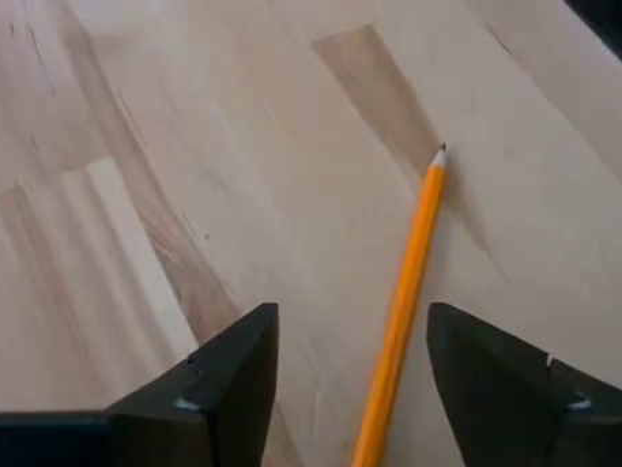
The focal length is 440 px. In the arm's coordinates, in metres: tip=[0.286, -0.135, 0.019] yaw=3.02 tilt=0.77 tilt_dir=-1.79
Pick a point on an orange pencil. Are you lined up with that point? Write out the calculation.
Orange pencil: at (387, 376)
Going straight down, the gripper lands at: (341, 354)
Offset right in the image ≈ 0.015 m
Offset up in the image ≈ -0.006 m
Image right, in the arm's axes = (cos(yaw), sin(yaw)) = (cos(3.02), sin(3.02)) = (-0.993, 0.121)
Image up, in the arm's axes = (-sin(yaw), cos(yaw)) = (-0.121, -0.993)
Move = offset right × image right + offset up × image up = 0.015 × (-0.993, 0.121) + (-0.006) × (-0.121, -0.993) = (-0.014, 0.008) m
Target = tip + move = (0.286, -0.135) + (-0.014, 0.008) = (0.272, -0.127) m
Length of the move = √((-0.014)² + 0.008²) = 0.016 m
Lined up (within 0.02 m)? 0.016 < 0.02, so yes
